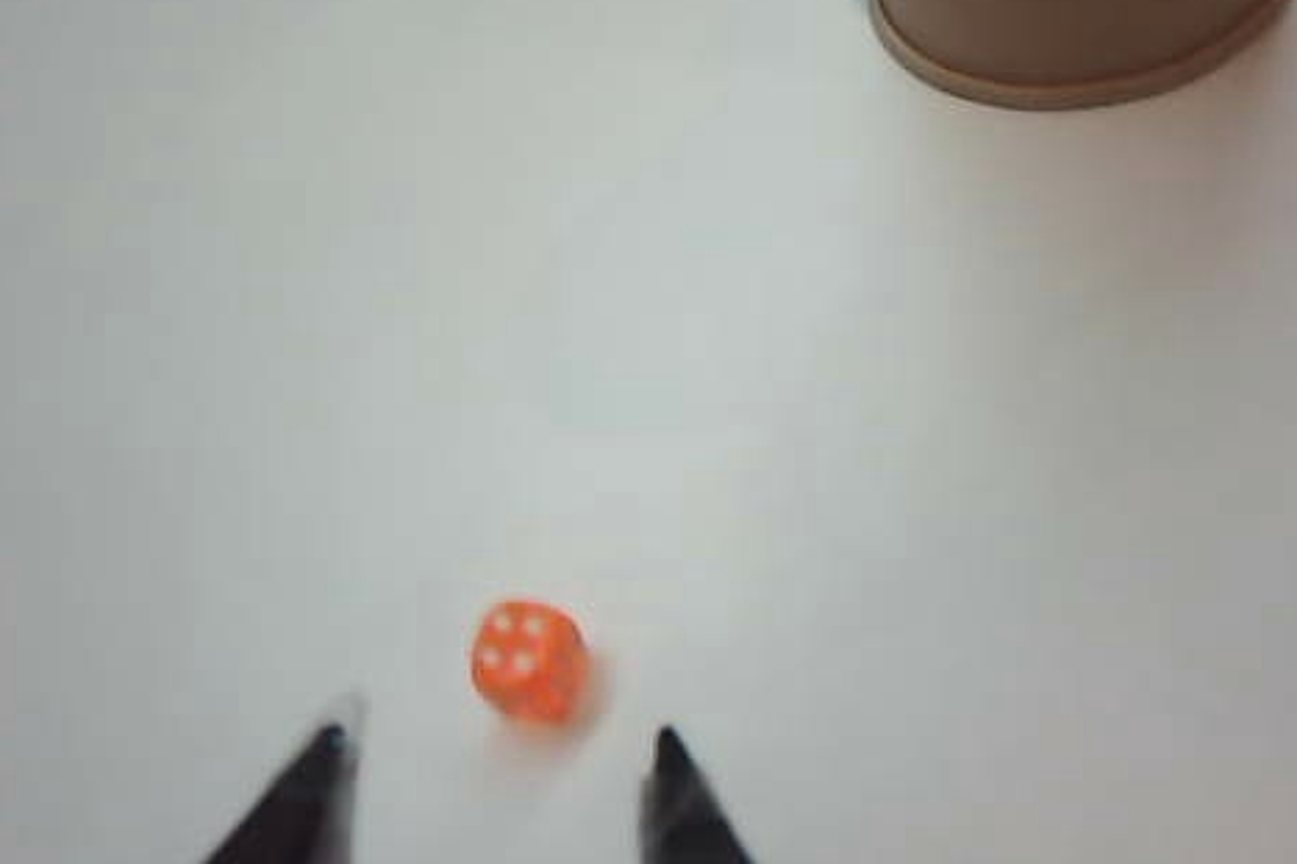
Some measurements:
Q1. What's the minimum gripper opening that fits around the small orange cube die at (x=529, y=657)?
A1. ~15 millimeters

